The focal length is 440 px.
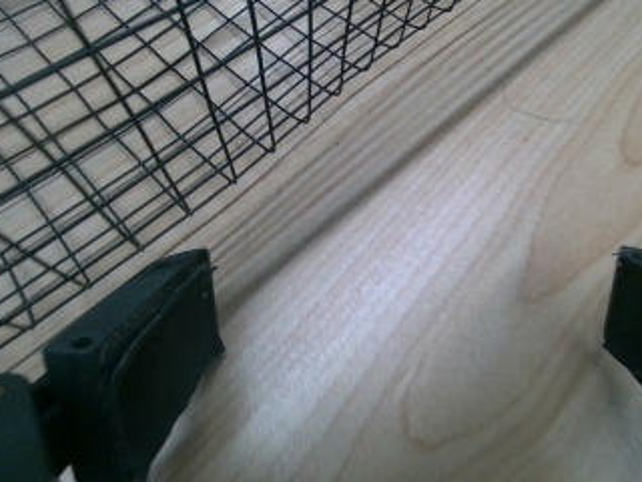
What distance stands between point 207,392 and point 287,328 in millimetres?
23

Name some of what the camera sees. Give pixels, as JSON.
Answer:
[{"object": "basket mesh", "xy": [89, 121]}]

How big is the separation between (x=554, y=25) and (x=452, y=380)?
13.1 cm

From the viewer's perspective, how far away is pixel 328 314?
4.24 inches

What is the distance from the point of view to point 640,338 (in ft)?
0.248

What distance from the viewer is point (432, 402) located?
0.097 meters

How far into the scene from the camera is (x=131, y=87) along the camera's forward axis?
0.141 metres

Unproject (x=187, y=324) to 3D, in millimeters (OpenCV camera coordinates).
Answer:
(-23, 14, 78)

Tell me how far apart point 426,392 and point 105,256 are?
0.084 meters

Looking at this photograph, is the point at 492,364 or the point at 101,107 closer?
the point at 492,364

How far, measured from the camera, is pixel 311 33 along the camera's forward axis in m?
0.145

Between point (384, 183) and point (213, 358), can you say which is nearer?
point (213, 358)

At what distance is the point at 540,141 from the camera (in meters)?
0.126

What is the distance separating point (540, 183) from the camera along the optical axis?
0.391ft

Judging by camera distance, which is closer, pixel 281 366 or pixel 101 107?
pixel 281 366

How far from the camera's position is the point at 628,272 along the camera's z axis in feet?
0.253

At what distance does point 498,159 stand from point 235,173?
7.6 cm

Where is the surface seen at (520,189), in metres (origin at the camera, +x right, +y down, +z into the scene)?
(0.057, -0.015, 0.119)
